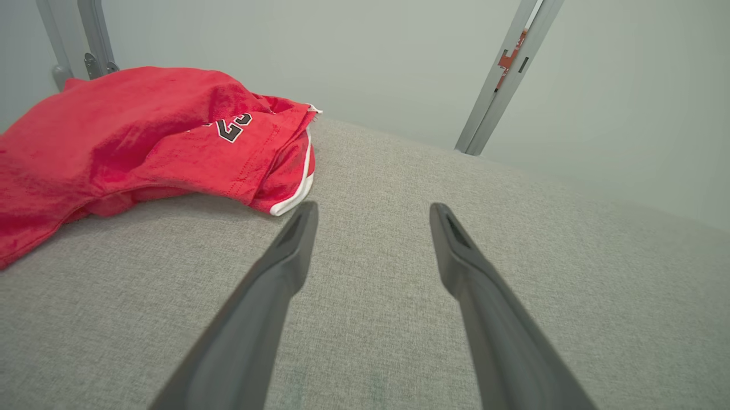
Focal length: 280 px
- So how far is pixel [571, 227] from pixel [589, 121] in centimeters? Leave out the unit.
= 51.0
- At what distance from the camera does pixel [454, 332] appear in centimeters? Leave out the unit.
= 20.3
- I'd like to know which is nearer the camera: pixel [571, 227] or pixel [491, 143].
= pixel [571, 227]
